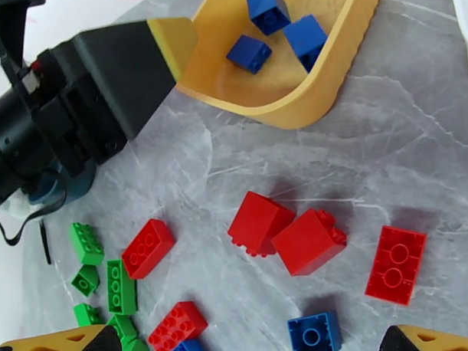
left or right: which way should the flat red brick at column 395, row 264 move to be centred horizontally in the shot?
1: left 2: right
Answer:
1
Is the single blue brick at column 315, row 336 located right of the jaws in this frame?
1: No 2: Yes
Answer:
2
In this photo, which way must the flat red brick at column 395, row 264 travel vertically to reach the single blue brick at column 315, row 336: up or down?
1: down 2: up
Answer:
1
